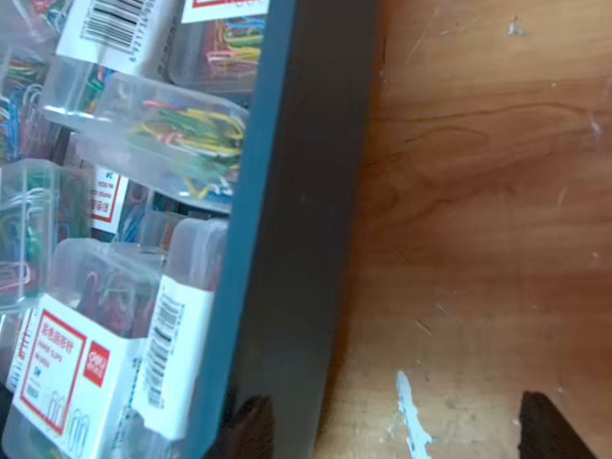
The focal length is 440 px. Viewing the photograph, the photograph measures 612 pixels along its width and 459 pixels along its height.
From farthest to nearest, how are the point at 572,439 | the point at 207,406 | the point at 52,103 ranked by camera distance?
the point at 52,103 → the point at 207,406 → the point at 572,439

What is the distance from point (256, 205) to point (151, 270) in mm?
63

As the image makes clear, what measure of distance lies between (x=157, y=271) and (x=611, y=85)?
15.3 cm

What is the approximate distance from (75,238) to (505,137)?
156 mm

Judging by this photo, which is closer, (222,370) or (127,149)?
(222,370)

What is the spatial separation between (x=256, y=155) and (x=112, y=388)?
8.0 centimetres

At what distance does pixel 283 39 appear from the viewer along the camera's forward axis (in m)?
0.111

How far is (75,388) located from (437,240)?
11.9 cm

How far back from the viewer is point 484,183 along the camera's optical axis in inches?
5.44

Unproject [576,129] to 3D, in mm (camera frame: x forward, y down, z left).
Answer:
(122, -29, -84)

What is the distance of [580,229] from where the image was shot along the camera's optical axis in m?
0.119

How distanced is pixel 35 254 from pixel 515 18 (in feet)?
0.642

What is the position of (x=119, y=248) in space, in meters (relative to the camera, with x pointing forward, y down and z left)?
(0.169, 0.005, 0.061)

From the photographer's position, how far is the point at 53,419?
0.161 meters

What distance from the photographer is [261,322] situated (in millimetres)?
116

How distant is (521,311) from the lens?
0.129 m

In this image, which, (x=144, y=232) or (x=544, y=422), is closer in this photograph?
(x=544, y=422)

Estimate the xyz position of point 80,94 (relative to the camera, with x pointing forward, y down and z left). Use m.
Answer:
(0.176, -0.047, 0.079)

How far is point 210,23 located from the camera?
15.6 centimetres

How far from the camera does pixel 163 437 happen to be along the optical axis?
0.441ft

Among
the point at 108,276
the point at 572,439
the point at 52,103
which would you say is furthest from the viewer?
the point at 52,103

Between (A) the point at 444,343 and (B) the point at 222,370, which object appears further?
(A) the point at 444,343

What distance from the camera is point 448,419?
140 mm
